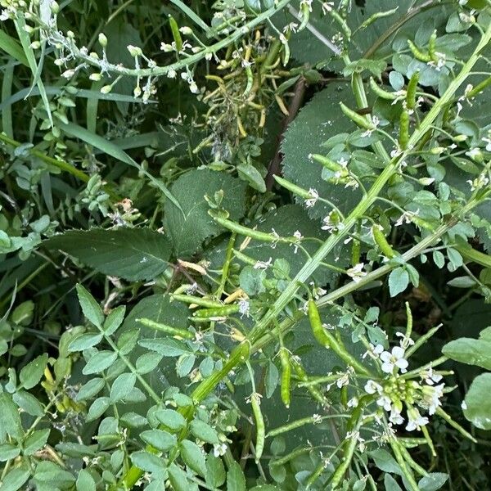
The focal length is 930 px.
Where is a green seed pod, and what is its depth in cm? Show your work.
Location: (258, 425)
Edges: (254, 392), (259, 461)
Apparent size = √((259 - 254)² + (461 - 392)²) = 69 px
Actual size ≈ 1.7 cm
Distance from the camera = focal length × actual size / apparent size = 930 × 1.7 / 69 = 22.9 cm
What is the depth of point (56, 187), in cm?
37.8
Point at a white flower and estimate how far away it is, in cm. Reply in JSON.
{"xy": [394, 360], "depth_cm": 21.8}
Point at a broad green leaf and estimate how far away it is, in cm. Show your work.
Location: (313, 141)
Edges: (316, 217), (329, 84)
Apparent size = √((329 - 316)² + (217 - 84)²) = 134 px
Actual size ≈ 4.5 cm
Distance from the camera = focal length × actual size / apparent size = 930 × 4.5 / 134 = 31.2 cm
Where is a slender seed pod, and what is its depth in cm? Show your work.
Location: (331, 340)
Edges: (308, 304), (363, 374)
Apparent size = √((363 - 308)² + (374 - 304)²) = 89 px
Actual size ≈ 2.1 cm
Distance from the camera = focal length × actual size / apparent size = 930 × 2.1 / 89 = 21.9 cm
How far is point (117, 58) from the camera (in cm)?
36.9
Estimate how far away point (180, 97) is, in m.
0.379
